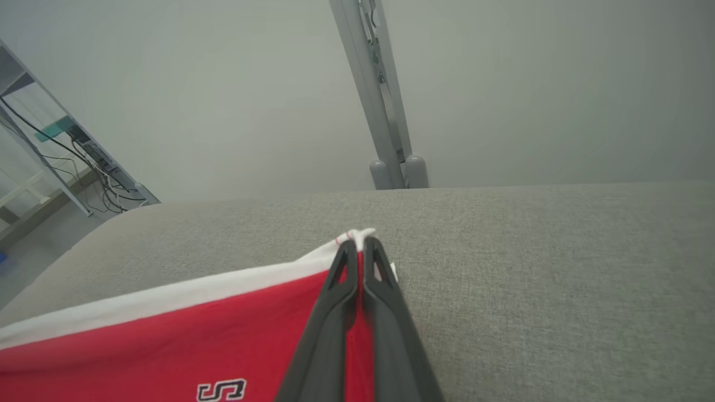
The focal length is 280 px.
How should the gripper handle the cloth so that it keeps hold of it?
Pinch a fold of the fabric firmly between the fingertips and lift it slowly so it doesn't slip out.
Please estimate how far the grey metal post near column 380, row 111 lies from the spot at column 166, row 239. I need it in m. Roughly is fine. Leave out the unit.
0.40
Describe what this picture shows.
A dark two-fingered gripper is at a red and white piece of fabric on a grey surface, with a pale wall and a metal post behind it and some cables off to the left.
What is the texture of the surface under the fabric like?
Fine, speckled and woven-looking
